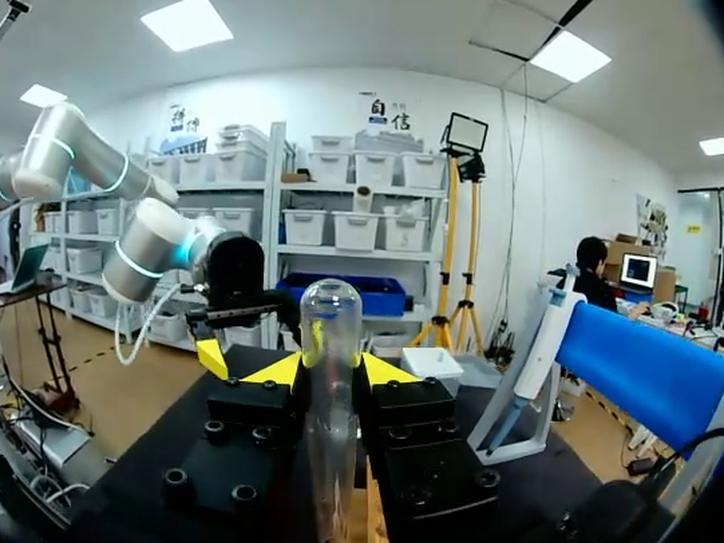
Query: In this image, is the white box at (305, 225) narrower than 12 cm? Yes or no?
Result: no
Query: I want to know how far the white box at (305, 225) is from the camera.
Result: That's 1.863 m.
